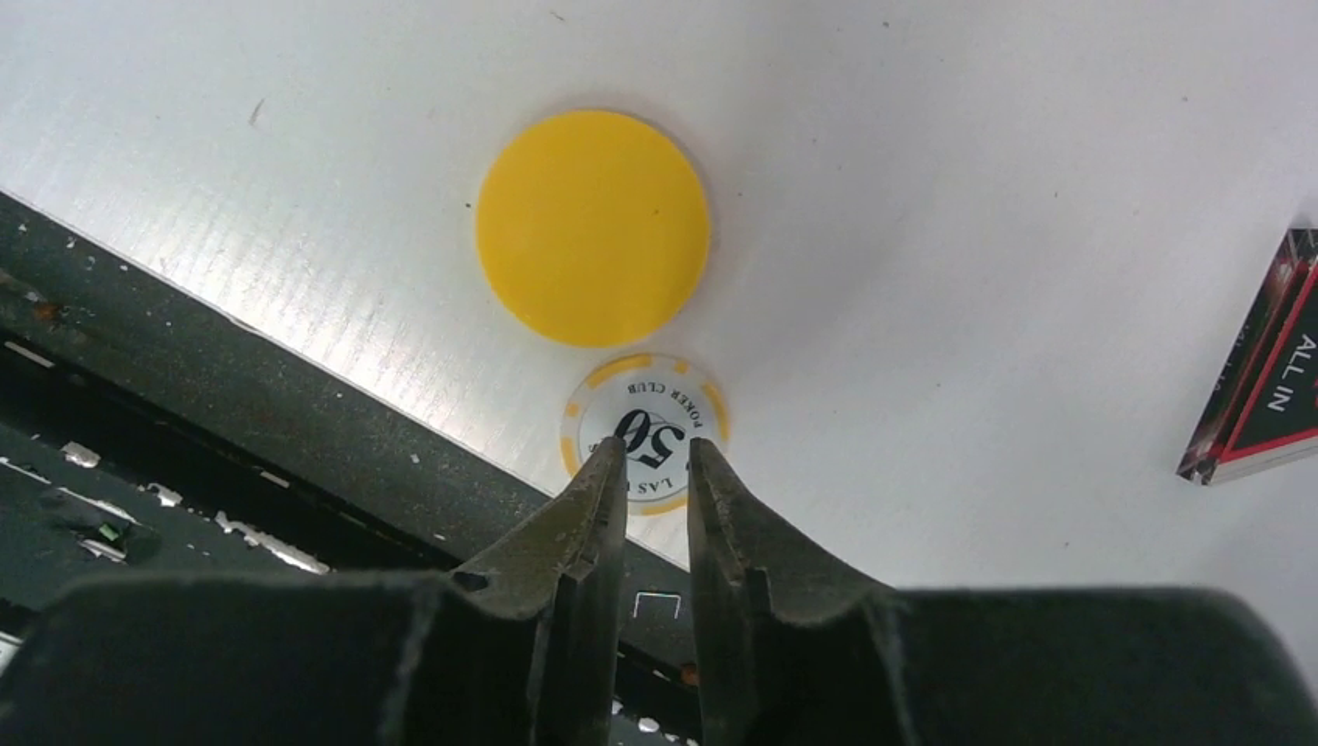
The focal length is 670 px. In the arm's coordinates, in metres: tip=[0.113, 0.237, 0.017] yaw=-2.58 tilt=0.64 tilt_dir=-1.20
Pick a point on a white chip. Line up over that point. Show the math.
White chip: pixel (645, 420)
Spot straight below the gripper: (651, 432)
Offset right in the picture ≈ -0.002 m
Offset up in the picture ≈ 0.002 m
Picture right, in the arm's axes = (cos(yaw), sin(yaw)) = (cos(-2.58), sin(-2.58)) = (-0.846, -0.533)
Picture up, in the arm's axes = (-sin(yaw), cos(yaw)) = (0.533, -0.846)
Move = offset right × picture right + offset up × picture up = -0.002 × (-0.846, -0.533) + 0.002 × (0.533, -0.846) = (0.003, -0.001) m
Goal = tip + move = (0.113, 0.237) + (0.003, -0.001) = (0.116, 0.236) m
Length of the move = √(0.003² + (-0.001)²) = 0.003 m
Lined up before the move (within 0.02 m)? 0.003 < 0.02, so yes
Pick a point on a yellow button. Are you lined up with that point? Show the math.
Yellow button: pixel (592, 226)
Spot straight below the gripper: (651, 432)
Offset right in the picture ≈ -0.012 m
Offset up in the picture ≈ 0.048 m
Picture right, in the arm's axes = (cos(yaw), sin(yaw)) = (cos(-2.58), sin(-2.58)) = (-0.846, -0.533)
Picture up, in the arm's axes = (-sin(yaw), cos(yaw)) = (0.533, -0.846)
Move = offset right × picture right + offset up × picture up = -0.012 × (-0.846, -0.533) + 0.048 × (0.533, -0.846) = (0.036, -0.034) m
Goal = tip + move = (0.113, 0.237) + (0.036, -0.034) = (0.149, 0.203) m
Length of the move = √(0.036² + (-0.034)²) = 0.050 m
Lined up (within 0.02 m)? 0.050 ≥ 0.02, so no
